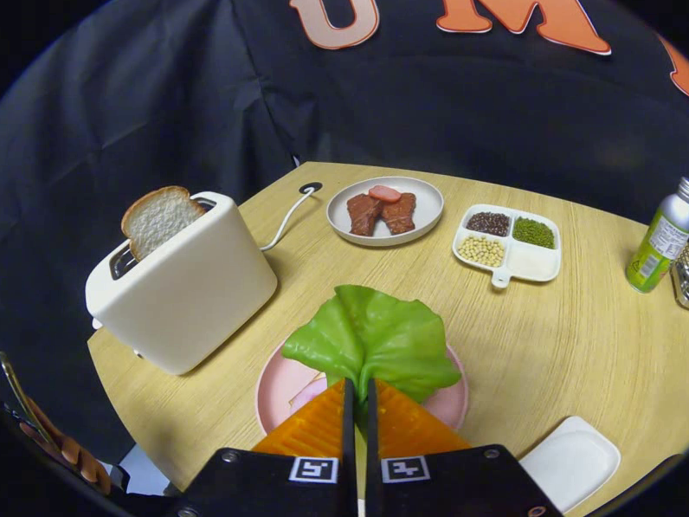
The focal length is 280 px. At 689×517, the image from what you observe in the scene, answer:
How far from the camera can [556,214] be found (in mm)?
415

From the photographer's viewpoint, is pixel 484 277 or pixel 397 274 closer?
pixel 484 277

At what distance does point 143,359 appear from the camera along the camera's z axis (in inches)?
14.04

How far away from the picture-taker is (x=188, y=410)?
0.916 feet

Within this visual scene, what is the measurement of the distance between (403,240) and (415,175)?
0.293 metres

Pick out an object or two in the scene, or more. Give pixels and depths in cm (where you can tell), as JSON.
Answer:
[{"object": "white square tray", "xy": [572, 462]}, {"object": "cream toaster", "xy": [185, 286], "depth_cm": 27.7}, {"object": "white divided dish", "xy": [536, 264], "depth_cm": 32.4}, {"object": "leafy greens", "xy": [371, 340], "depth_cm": 15.3}, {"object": "round wooden worktop", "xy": [579, 359], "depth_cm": 21.7}, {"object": "silver cap", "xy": [686, 188]}]

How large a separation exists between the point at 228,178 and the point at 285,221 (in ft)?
2.194

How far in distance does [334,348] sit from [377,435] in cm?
7.0

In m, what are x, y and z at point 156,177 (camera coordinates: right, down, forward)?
(-0.673, -0.331, 0.813)

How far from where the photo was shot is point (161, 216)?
0.855ft

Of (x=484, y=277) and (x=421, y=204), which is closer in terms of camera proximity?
(x=484, y=277)

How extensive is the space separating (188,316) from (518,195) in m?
0.613

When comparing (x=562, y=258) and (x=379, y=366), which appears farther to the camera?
(x=562, y=258)

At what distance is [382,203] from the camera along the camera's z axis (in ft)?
1.630

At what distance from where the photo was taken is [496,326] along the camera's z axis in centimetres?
28.7

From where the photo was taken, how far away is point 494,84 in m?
0.435

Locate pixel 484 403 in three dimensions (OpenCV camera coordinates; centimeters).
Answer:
(13.8, 16.7, 22.5)

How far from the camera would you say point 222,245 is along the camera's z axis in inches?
11.83
